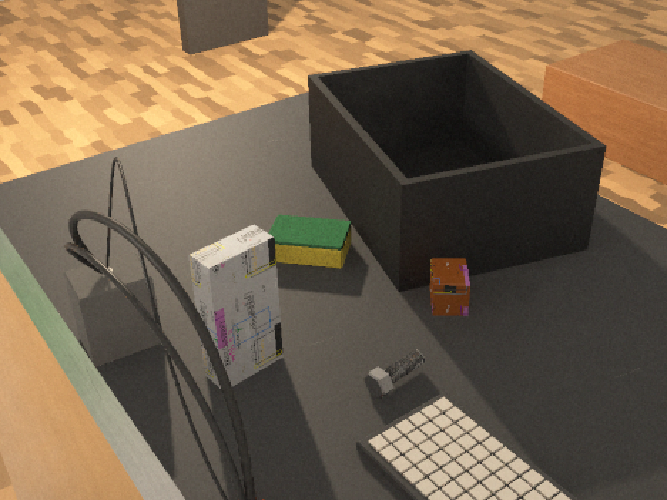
(1) How much distance separates the camera from the sponge at (311, 241)? In m, please. Use a full sentence.
Solution: Along the camera's viewing axis, the sponge at (311, 241) is 1.184 m out.
(2) What's the spatial distance between the box at (449, 287) and the bolt at (392, 373)? In m, please. Use a full sentence.
Solution: Going straight from the box at (449, 287) to the bolt at (392, 373) covers 0.162 m.
(3) What's the camera's distance to point (391, 272)? In m, please. Use a full sentence.
Solution: From where the picture was taken, point (391, 272) is about 1.156 m away.
(4) Please determine how far apart the sponge at (311, 241) and point (455, 382) are. In m, please. Use a full sentence.
Solution: The Euclidean distance from the sponge at (311, 241) to point (455, 382) measures 0.315 m.
